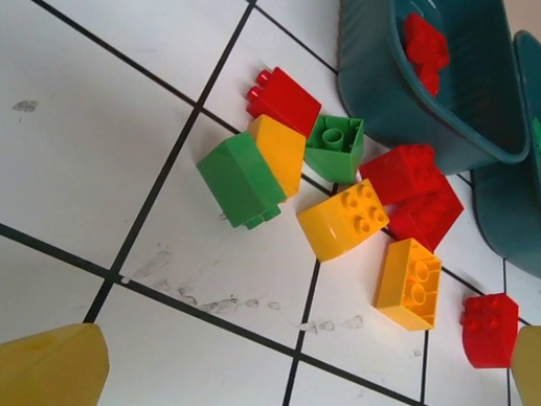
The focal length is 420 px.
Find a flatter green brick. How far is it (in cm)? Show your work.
Location: (237, 174)
Opposite edges: (219, 144), (264, 220)
Span in pixels = sqrt((264 - 219)**2 + (220 - 144)**2) = 88 px
Actual span ~ 4.2 cm
Distance from the camera = focal length * actual span / span in pixels = 420 * 4.2 / 88 = 20.0 cm
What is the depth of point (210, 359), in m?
0.18
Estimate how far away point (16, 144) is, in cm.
16.4
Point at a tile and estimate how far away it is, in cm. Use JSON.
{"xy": [65, 168], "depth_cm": 17.3}
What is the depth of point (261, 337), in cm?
20.3
